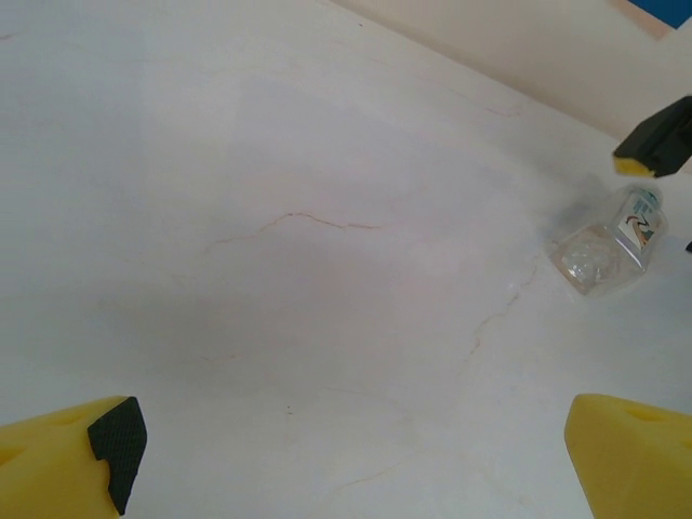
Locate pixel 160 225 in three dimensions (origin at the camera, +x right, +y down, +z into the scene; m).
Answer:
(-0.108, -0.019, 0.246)

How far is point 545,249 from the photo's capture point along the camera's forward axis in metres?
0.382

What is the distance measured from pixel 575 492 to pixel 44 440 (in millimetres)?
303

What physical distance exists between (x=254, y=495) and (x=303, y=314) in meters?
0.098

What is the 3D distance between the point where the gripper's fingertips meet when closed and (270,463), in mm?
137

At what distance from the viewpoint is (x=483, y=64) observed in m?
0.500

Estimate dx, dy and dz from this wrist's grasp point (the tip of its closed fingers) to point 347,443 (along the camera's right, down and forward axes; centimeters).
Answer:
(-0.1, 6.4, 13.3)

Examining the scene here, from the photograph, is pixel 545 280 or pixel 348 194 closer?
pixel 348 194

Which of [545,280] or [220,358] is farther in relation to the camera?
[545,280]

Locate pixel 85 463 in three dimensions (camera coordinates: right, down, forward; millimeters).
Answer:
(-47, 37, 75)

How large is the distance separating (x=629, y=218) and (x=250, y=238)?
309 millimetres

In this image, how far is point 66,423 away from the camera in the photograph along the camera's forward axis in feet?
0.255

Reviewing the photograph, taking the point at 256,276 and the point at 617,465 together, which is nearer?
the point at 617,465

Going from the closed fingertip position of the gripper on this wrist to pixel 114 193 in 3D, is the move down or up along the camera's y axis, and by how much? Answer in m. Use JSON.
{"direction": "up", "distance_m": 0.073}

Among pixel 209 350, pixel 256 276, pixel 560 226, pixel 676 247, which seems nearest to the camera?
pixel 209 350

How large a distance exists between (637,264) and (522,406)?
0.155 m

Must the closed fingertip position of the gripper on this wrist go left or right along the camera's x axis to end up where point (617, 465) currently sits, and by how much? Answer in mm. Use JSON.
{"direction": "right", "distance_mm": 48}

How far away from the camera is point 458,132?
420mm

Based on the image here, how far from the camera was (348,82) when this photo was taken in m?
0.387

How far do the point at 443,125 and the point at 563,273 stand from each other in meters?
0.177

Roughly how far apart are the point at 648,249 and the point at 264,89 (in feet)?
1.108

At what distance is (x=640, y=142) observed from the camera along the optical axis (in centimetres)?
29.8

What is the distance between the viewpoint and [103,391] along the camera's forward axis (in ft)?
0.637

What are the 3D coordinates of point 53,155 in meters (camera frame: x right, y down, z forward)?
(-0.168, -0.059, 0.241)

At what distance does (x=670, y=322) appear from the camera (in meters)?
0.405

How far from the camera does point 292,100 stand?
345mm

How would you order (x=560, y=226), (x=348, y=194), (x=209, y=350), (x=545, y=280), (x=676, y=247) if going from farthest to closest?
1. (x=676, y=247)
2. (x=560, y=226)
3. (x=545, y=280)
4. (x=348, y=194)
5. (x=209, y=350)
